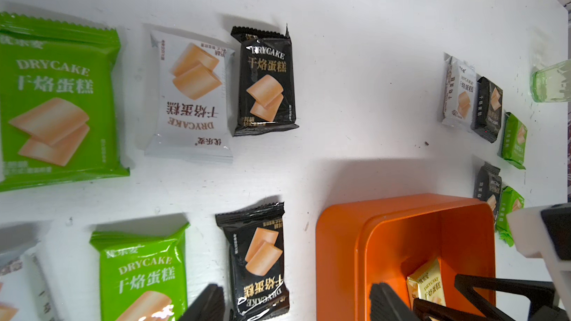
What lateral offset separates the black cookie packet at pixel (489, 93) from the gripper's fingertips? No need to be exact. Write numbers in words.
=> right by twenty-seven centimetres
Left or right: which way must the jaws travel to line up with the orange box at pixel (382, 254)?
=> right
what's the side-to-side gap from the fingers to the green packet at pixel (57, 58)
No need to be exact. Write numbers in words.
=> left by thirteen centimetres
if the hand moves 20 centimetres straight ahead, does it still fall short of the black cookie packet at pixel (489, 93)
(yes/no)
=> yes
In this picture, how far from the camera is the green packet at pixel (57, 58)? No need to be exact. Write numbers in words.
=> twelve centimetres
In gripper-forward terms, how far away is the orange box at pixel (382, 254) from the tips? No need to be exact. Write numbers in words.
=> twelve centimetres
